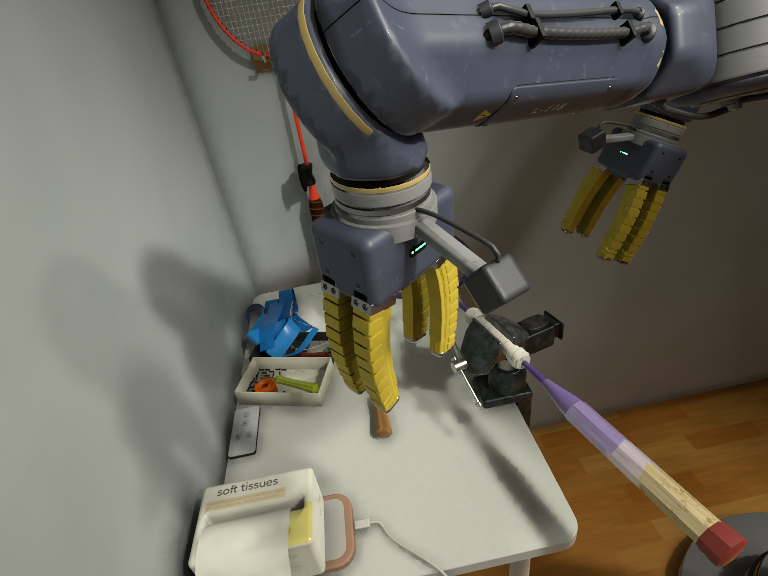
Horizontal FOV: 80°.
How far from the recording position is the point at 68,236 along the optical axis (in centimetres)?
37.7

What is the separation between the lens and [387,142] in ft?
0.787

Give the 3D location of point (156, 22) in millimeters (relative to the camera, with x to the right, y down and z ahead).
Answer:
(-350, -408, 702)

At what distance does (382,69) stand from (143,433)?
1.308 feet

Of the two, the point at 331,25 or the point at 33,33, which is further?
the point at 33,33

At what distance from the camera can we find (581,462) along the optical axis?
1.310 meters

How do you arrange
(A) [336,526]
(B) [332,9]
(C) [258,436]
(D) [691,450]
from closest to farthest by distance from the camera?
(B) [332,9] < (A) [336,526] < (C) [258,436] < (D) [691,450]

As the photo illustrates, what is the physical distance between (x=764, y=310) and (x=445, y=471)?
49.30 inches

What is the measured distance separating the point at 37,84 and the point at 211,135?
1.530ft

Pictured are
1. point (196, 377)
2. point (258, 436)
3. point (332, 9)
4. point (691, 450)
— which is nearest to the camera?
point (332, 9)

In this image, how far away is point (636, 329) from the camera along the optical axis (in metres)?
1.259

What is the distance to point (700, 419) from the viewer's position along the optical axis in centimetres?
137.6

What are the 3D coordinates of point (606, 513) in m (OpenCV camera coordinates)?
(0.576, 0.584, 1.183)

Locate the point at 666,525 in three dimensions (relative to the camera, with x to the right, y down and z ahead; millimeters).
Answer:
(705, 593, 1139)

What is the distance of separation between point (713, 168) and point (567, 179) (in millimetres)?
347

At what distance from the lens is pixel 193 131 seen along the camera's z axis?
2.574 ft

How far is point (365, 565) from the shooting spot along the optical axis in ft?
1.592

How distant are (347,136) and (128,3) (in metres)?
0.573

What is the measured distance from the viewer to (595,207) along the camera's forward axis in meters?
0.681

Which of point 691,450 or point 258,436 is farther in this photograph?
point 691,450

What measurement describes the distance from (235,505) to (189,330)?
23.0 cm

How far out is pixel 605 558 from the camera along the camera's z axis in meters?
1.096

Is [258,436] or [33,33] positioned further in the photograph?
[258,436]
